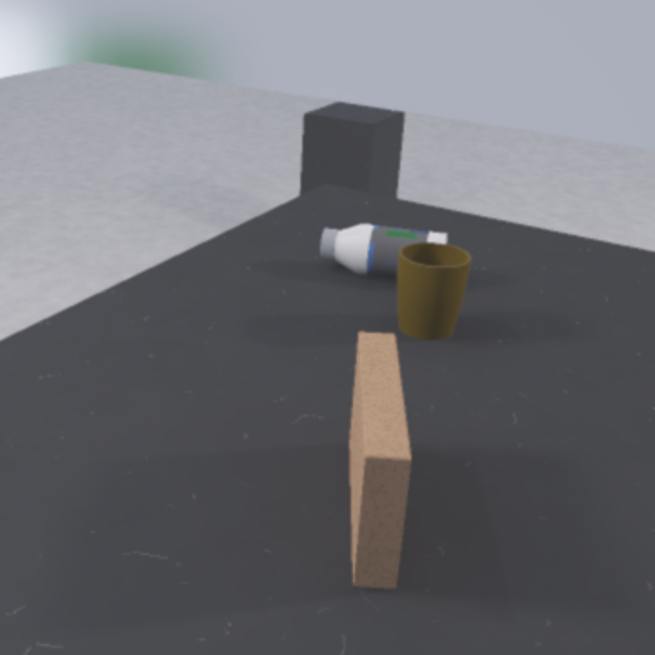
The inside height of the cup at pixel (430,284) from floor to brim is 5.8 centimeters.
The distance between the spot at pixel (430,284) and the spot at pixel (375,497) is 29.7 centimeters.
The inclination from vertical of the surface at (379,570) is 0°.
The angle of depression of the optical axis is 25°.
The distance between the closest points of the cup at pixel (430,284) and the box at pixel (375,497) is 15.9 centimeters.
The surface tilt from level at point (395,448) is 1°.
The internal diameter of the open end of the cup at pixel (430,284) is 5.3 centimeters.
